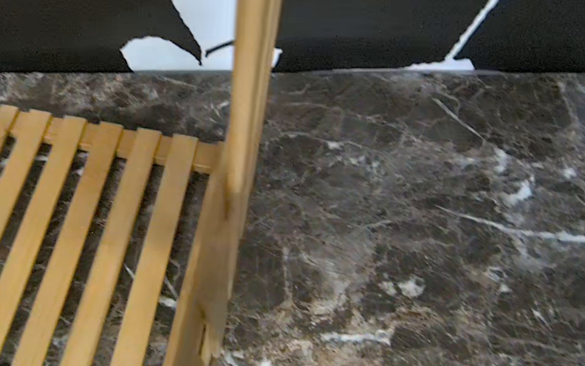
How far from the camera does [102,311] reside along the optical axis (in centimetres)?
24.3

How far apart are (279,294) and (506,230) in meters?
0.16

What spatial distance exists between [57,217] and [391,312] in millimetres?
239

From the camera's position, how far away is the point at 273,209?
0.31 metres

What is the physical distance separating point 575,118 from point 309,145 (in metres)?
0.20

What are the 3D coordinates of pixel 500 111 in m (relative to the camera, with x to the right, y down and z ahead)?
(0.148, -0.051, 0.375)

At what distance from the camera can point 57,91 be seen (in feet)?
1.06

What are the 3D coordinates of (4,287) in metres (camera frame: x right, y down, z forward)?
(-0.192, 0.066, 0.233)

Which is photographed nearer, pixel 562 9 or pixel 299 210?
pixel 299 210

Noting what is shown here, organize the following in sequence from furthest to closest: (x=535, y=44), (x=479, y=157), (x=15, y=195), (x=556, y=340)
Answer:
(x=535, y=44) > (x=479, y=157) > (x=556, y=340) > (x=15, y=195)

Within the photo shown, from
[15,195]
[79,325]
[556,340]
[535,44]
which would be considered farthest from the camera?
[535,44]

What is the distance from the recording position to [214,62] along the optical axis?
35.2cm

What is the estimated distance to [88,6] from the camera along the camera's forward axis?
0.29 m

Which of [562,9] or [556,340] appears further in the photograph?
[562,9]

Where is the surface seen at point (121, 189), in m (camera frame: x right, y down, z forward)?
(-0.124, 0.004, 0.278)

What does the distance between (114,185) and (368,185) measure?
7.45 inches

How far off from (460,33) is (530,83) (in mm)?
67

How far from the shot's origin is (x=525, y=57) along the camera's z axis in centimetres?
39.8

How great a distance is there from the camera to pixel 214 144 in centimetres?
32.5

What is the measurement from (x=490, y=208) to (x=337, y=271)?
117 mm

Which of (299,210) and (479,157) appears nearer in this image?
(299,210)

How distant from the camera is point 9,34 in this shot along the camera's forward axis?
11.67 inches

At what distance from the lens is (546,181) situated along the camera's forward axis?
353mm
